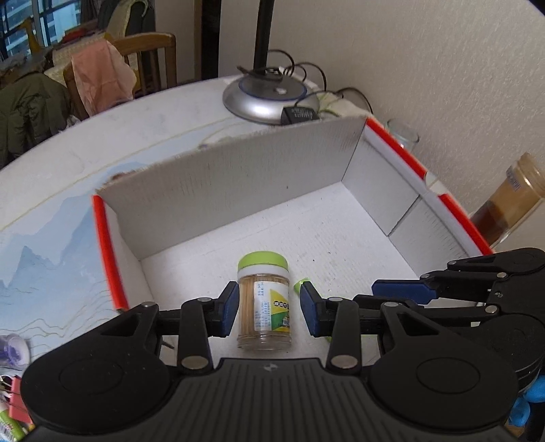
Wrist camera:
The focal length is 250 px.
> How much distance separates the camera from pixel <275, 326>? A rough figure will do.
183 mm
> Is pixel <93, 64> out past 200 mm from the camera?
Yes
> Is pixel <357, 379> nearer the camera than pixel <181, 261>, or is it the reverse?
Pixel <357, 379>
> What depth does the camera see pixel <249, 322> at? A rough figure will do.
184 mm
